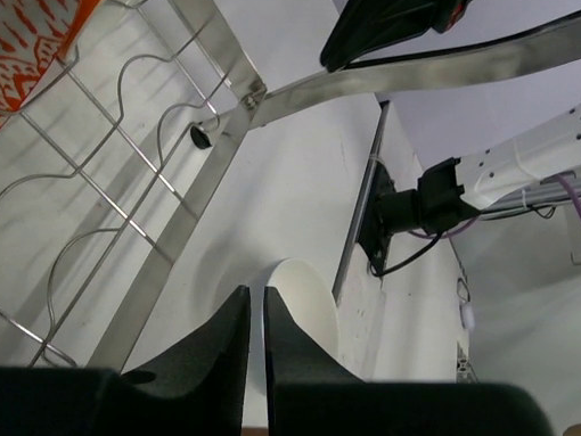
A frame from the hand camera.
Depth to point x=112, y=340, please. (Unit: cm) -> ~27.8 cm.
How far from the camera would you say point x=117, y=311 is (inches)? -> ~11.3 in.
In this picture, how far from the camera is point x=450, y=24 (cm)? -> ~30.5 cm.
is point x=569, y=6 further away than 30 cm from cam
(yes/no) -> Yes.
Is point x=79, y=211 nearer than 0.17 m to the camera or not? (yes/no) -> No.
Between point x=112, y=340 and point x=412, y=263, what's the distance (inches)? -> ~25.9 in.
